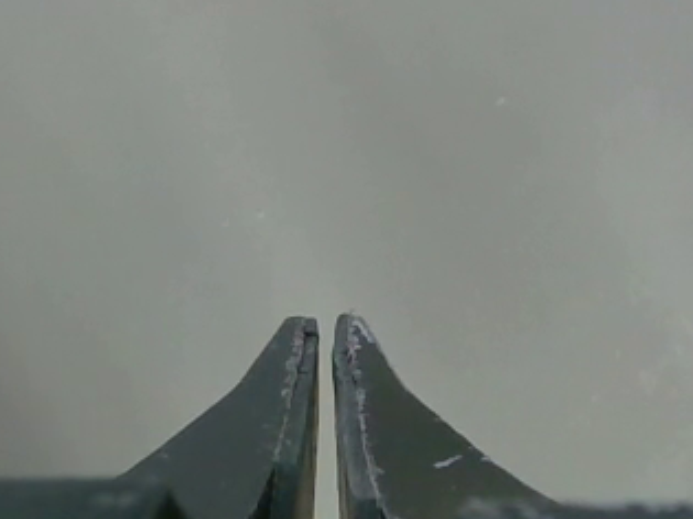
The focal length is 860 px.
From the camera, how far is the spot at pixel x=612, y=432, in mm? 343 millimeters
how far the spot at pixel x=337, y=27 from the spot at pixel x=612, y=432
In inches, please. 7.8 inches
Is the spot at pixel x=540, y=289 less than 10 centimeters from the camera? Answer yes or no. no
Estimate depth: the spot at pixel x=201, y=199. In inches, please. 13.5 inches
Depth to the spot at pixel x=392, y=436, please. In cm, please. 9.4 centimeters
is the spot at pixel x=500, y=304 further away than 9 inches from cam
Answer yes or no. yes
